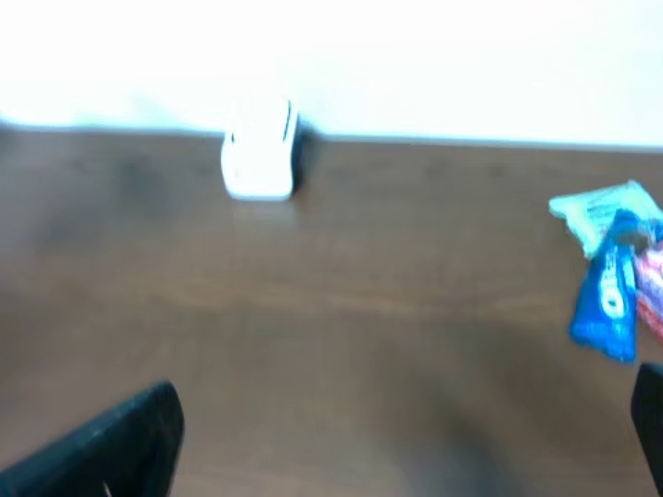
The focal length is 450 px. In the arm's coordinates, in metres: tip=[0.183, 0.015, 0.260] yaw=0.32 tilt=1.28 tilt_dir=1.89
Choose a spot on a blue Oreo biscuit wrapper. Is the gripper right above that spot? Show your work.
Blue Oreo biscuit wrapper: at (602, 323)
Where the gripper would land: below the picture
Error right in the picture: about 0.191 m
Error up in the picture: about 0.218 m
Picture right, in the arm's axes = (cos(yaw), sin(yaw)) = (cos(0.32), sin(0.32)) = (0.949, 0.315)
Picture up, in the arm's axes = (-sin(yaw), cos(yaw)) = (-0.315, 0.949)
Move = error right * picture right + error up * picture up = 0.191 * (0.949, 0.315) + 0.218 * (-0.315, 0.949) = (0.113, 0.267) m
Target = tip + move = (0.183, 0.015) + (0.113, 0.267) = (0.296, 0.282) m
Distance to move = sqrt(0.113^2 + 0.267^2) = 0.290 m
Lined up (within 0.02 m)? 0.290 >= 0.02, so no
